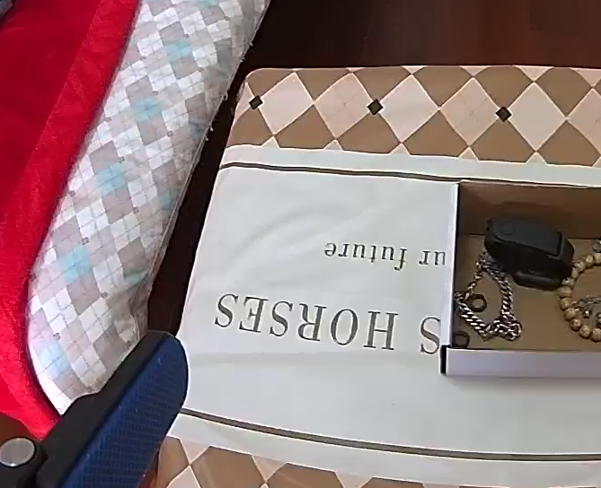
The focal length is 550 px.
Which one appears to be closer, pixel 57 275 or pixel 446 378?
pixel 446 378

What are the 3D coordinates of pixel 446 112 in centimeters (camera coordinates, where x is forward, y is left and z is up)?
(48.6, -13.3, 12.1)

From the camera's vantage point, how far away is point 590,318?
1.215 feet

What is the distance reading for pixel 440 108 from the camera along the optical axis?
0.49 metres

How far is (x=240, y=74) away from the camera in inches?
48.03

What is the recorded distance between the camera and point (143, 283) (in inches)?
20.35

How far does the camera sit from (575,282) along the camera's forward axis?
1.264 feet

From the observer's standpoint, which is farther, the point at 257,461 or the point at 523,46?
the point at 523,46

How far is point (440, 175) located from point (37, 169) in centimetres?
37.8

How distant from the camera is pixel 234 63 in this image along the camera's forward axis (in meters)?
0.64

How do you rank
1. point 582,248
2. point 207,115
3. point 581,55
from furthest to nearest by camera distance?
1. point 581,55
2. point 207,115
3. point 582,248

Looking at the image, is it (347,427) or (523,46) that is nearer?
(347,427)

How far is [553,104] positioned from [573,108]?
0.064ft

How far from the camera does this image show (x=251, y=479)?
1.229ft

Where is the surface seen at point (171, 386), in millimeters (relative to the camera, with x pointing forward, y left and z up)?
(110, 28, -30)

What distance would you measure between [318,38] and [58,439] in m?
1.24

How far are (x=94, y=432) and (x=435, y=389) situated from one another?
327 millimetres

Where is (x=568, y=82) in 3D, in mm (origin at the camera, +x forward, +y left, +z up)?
(472, -257, 154)

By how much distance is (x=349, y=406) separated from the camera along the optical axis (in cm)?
38.5

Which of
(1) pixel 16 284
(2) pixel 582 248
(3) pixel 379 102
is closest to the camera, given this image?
(2) pixel 582 248

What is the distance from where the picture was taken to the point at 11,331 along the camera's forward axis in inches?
17.03

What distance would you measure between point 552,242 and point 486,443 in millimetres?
150

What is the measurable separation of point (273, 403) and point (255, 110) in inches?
11.16
